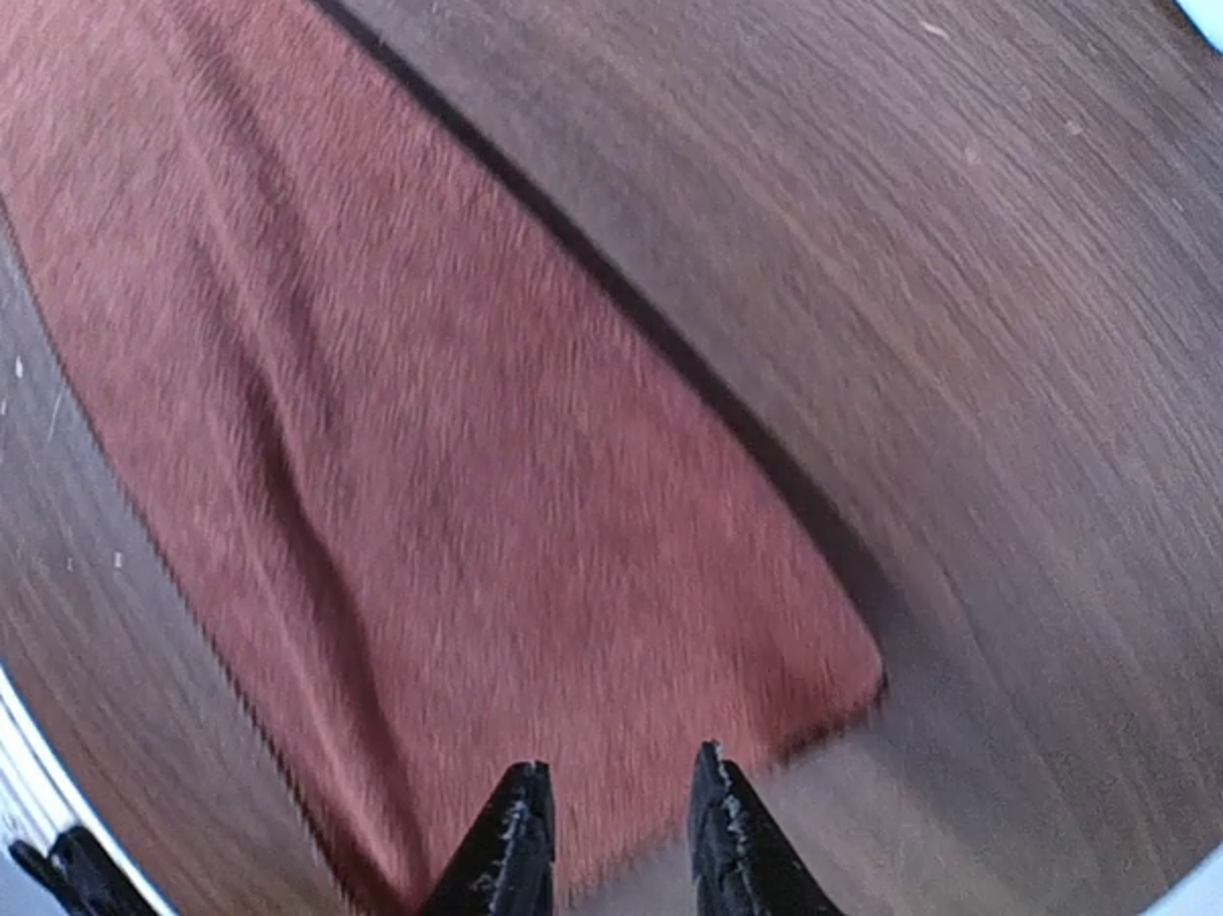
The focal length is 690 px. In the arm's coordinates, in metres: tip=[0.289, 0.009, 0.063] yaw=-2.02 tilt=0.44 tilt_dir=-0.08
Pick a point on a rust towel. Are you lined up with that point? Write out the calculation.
Rust towel: pixel (468, 541)
Spot straight below the gripper: (662, 669)
Error right in the picture ≈ -0.044 m
Error up in the picture ≈ 0.027 m
Picture right, in the arm's axes = (cos(yaw), sin(yaw)) = (cos(-2.02), sin(-2.02)) = (-0.434, -0.901)
Picture up, in the arm's axes = (-sin(yaw), cos(yaw)) = (0.901, -0.434)
Move = error right · picture right + error up · picture up = -0.044 · (-0.434, -0.901) + 0.027 · (0.901, -0.434) = (0.043, 0.028) m
Goal = tip + move = (0.289, 0.009) + (0.043, 0.028) = (0.332, 0.037) m
Distance to move = √(0.043² + 0.028²) = 0.051 m
Lined up (within 0.02 m)? 0.051 ≥ 0.02, so no
